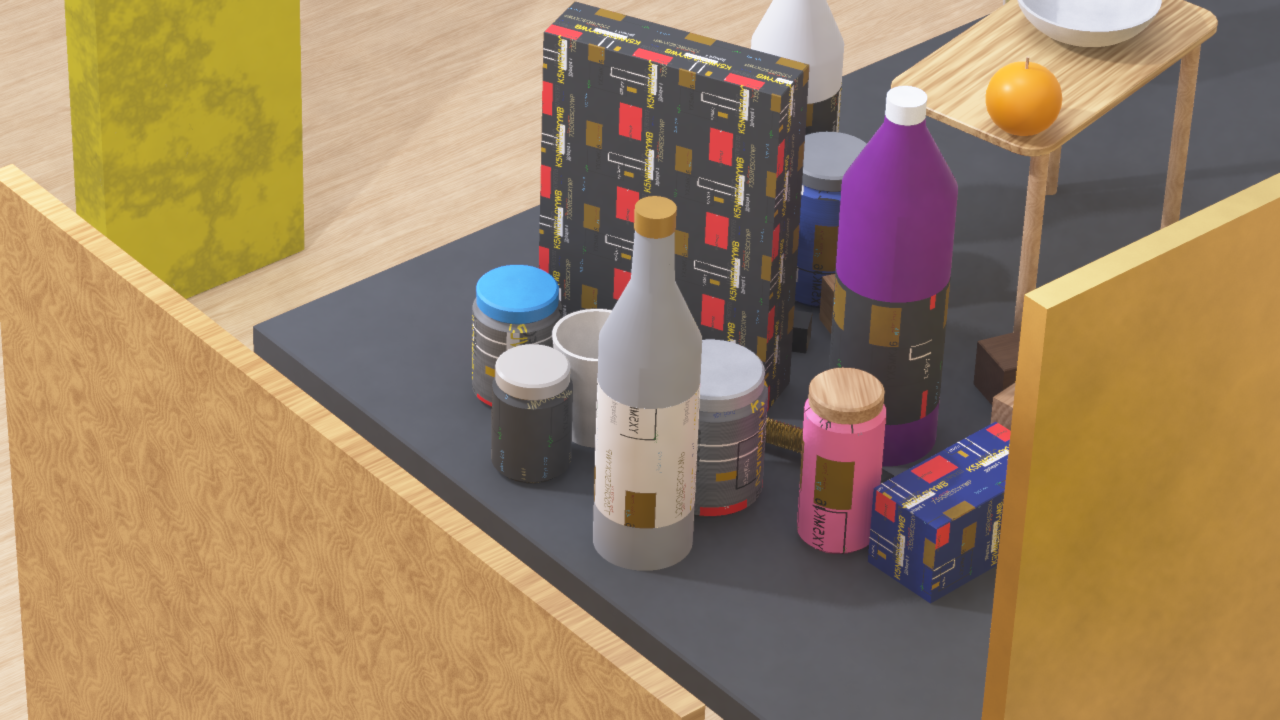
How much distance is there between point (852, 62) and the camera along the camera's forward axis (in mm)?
5192

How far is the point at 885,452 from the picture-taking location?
3.246 metres

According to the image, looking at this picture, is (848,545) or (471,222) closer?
(848,545)

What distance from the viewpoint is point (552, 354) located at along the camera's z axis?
3.199 m

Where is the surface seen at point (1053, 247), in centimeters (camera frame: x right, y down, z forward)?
(34.8, -9.5, 351.5)

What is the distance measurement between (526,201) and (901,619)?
6.167 ft

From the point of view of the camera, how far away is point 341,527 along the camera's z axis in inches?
114.35

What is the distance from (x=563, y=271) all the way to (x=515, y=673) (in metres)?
0.596

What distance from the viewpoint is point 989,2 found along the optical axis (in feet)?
17.465

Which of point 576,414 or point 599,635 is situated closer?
point 599,635

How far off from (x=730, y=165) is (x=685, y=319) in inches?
7.57

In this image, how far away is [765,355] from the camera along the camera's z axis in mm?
3266

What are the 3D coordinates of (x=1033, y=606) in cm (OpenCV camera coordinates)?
(25.6, 16.0, 271.0)

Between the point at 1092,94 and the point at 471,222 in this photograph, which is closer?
the point at 1092,94

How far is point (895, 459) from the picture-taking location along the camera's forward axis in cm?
325.1

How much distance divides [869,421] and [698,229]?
23.6 centimetres

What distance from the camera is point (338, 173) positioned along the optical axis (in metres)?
4.947

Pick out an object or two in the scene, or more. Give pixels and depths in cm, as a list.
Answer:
- bottle (647, 407): 305.0 cm
